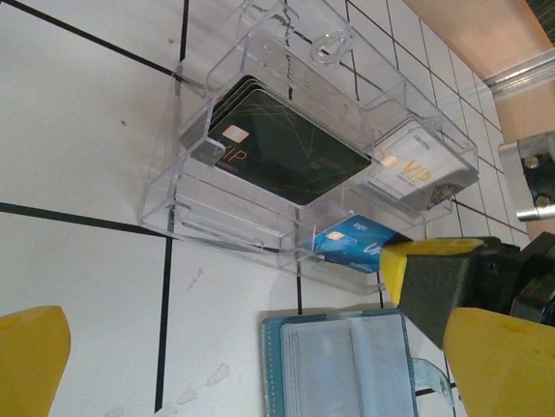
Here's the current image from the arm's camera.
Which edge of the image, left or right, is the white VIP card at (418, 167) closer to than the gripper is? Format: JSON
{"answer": "right"}

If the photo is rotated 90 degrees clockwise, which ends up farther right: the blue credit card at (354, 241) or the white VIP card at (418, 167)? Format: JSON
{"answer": "the white VIP card"}

